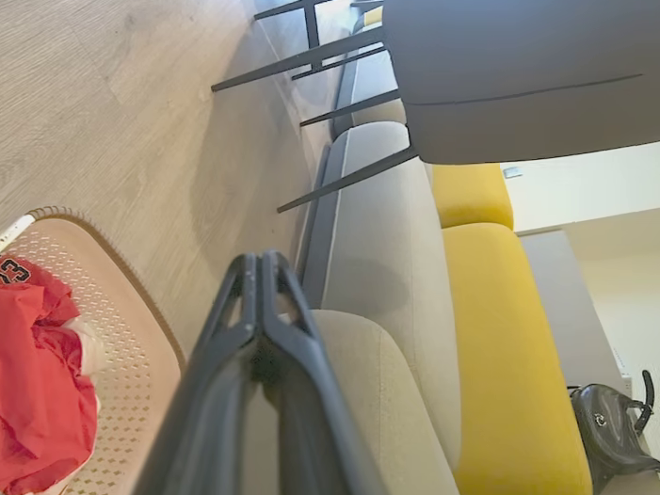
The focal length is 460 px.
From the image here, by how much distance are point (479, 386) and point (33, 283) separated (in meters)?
1.54

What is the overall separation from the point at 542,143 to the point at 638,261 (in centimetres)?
218.5

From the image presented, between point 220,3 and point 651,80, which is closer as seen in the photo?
point 651,80

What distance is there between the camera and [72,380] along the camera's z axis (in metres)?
0.51

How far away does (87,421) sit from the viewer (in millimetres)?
506

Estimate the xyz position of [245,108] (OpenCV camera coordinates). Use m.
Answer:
(-0.230, -0.378, 1.212)

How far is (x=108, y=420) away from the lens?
21.16 inches

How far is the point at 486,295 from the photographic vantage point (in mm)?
1994

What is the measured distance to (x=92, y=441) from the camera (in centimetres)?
50.2

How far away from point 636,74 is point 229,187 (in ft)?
2.72

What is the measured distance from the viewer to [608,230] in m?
2.78

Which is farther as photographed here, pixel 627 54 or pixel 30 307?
pixel 627 54

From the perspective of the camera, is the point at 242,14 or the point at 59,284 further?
the point at 242,14

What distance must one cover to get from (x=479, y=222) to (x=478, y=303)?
1.806 feet

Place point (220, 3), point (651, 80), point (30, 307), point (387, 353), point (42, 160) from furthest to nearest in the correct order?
point (220, 3), point (651, 80), point (387, 353), point (42, 160), point (30, 307)

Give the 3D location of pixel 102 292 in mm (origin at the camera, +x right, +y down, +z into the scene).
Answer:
(-259, 52, 503)

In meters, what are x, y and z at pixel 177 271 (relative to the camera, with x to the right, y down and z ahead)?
(-0.278, 0.044, 0.822)

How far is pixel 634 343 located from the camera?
248.8cm

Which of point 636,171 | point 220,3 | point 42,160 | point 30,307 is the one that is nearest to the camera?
point 30,307

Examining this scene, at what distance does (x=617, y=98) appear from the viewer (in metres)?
0.91

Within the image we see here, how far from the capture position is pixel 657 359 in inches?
94.08

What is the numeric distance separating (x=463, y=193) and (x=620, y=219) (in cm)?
101.2

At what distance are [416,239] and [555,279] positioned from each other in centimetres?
157.4
